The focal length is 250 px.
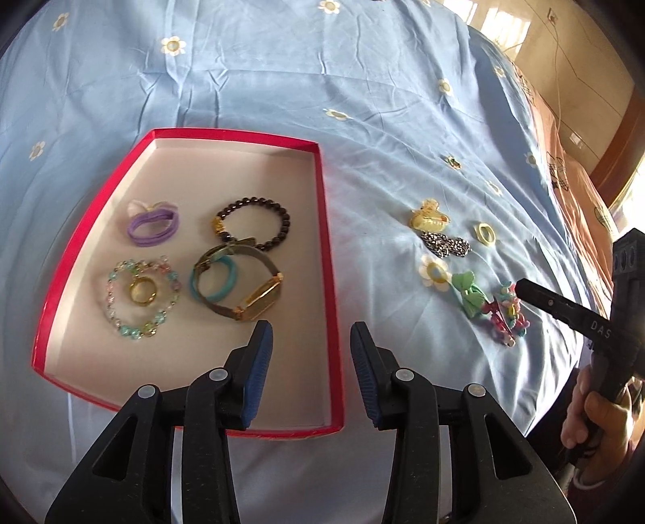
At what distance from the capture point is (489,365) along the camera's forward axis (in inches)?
6.40

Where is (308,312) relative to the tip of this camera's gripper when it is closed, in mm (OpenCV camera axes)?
(-2, -1, 46)

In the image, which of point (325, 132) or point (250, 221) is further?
point (325, 132)

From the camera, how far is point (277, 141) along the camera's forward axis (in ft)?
0.871

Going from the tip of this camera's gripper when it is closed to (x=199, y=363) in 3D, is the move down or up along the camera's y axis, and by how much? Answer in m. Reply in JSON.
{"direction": "down", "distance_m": 0.028}

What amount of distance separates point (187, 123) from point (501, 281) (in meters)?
0.478

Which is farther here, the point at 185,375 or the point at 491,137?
the point at 491,137

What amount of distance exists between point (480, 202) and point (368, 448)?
367mm

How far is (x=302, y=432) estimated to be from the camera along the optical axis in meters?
0.115

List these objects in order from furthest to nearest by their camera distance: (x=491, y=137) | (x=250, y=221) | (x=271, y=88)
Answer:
(x=491, y=137)
(x=271, y=88)
(x=250, y=221)

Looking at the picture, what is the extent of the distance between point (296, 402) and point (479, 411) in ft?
0.372

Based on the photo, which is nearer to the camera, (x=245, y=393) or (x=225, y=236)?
(x=245, y=393)

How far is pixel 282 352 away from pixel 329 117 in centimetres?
35.4

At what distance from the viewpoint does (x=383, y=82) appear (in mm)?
397

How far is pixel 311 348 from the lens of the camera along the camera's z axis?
0.530 feet

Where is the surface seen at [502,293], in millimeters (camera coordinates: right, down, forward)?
(224, 33, 226)

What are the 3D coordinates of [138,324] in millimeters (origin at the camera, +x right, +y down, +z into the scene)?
(-121, 41, 140)

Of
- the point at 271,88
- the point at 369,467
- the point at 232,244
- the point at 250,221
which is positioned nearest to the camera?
the point at 369,467

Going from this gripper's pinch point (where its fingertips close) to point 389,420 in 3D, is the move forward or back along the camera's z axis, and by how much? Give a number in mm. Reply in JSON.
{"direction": "back", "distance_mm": 70}

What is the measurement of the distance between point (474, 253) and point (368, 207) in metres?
0.146

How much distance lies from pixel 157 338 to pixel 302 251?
0.435 feet

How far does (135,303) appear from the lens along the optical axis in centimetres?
14.7

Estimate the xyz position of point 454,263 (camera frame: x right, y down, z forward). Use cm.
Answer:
(15.7, -0.2, 24.1)

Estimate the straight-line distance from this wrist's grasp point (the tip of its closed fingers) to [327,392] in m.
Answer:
0.050

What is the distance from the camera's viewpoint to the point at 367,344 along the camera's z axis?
9.4 centimetres

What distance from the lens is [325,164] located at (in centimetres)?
28.7

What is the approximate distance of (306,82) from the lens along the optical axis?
1.214 feet
